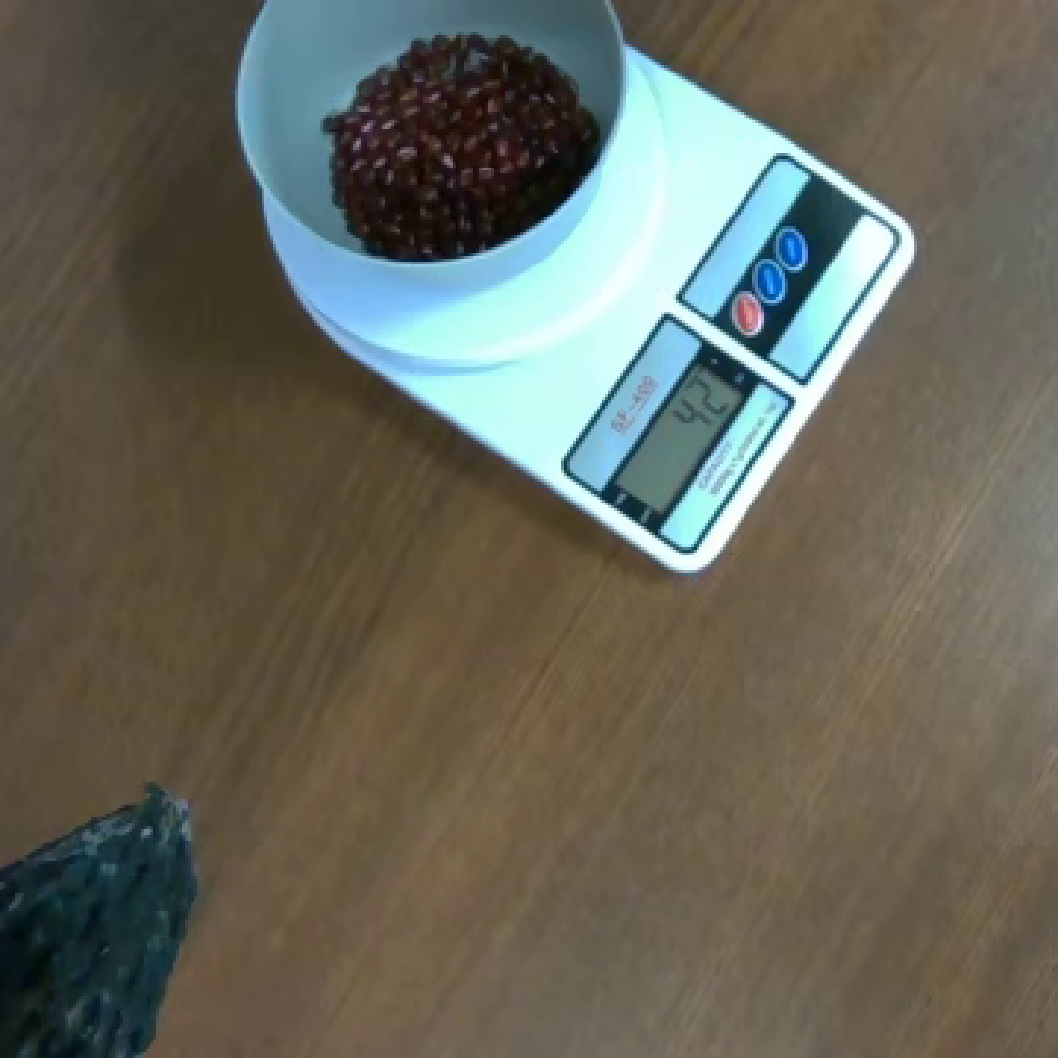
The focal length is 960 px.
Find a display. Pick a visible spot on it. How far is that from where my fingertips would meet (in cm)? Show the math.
Where the fingertips would meet: at (641, 868), depth ≈ 9.5 cm
Display: at (697, 412), depth ≈ 33.8 cm
Forward = object depth − fingertip depth = 33.8 − 9.5 = 24.3 cm
Right of the fingertips ≈ 1.7 cm
Down from the fingertips ≈ -7.5 cm
Distance = √(forward² + right² + down²) = √(24.3² + 1.7² + (-7.5)²) = 25.5 cm
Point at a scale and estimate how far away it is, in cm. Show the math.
Pixel: (633, 365)
Edges: (461, 426), (688, 83)
Size in the image = √((688 − 461)² + (426 − 83)²) = 411 px
True size ≈ 15.2 cm
Depth = focal length × true size ÷ size in the image = 960 × 15.2 ÷ 411 = 35.5 cm
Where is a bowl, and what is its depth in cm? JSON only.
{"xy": [301, 98], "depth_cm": 31.6}
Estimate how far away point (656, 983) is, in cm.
32.7
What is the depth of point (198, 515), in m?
0.36
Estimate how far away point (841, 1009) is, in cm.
32.3
